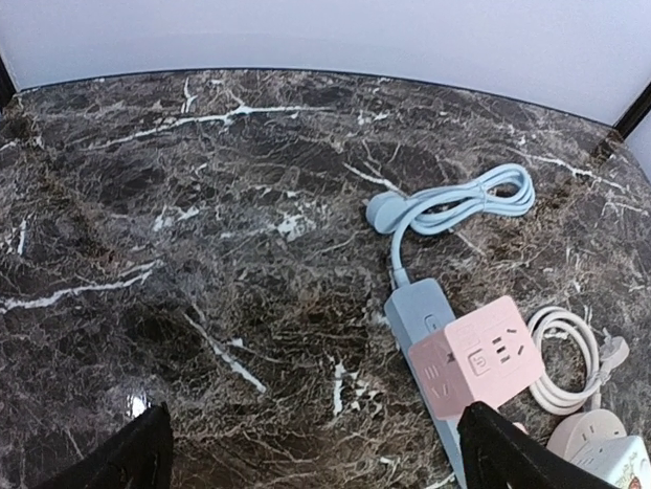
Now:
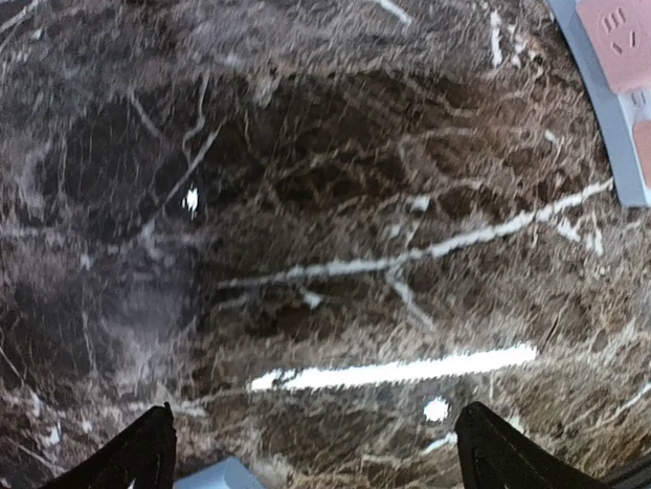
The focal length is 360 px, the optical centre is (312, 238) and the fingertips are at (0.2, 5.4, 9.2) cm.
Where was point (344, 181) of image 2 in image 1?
out of view
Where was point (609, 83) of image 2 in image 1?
[434, 413]
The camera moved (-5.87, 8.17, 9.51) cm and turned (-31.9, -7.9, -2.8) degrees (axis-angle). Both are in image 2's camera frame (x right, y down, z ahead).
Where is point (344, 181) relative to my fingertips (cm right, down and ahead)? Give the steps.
In image 1: out of view, so can't triangulate
Depth ≈ 17.1 cm
Right of the camera = (x - centre x) * depth / focal length = (344 - 312) * 17.1 / 360 = 1.5 cm
Down from the camera = (y - centre y) * depth / focal length = (181 - 238) * 17.1 / 360 = -2.7 cm
From the fingertips = (right, down, depth) - fingertips = (1.5, -2.7, 17.1) - (0.2, 5.4, 9.2) = (1.3, -8.1, 7.9) cm
If I closed now, would that point be between the fingertips? no
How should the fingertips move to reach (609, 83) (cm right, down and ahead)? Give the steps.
In image 1: (434, 413)
Lens distortion: too large to triangulate
Depth ≈ 14.3 cm
Right of the camera ≈ 17.0 cm
Down from the camera ≈ -8.9 cm
From the fingertips = (right, down, depth) - fingertips = (17.0, -8.9, 14.3) - (0.2, 5.4, 9.2) = (16.8, -14.3, 5.1) cm
If I closed now, would that point be between the fingertips? no
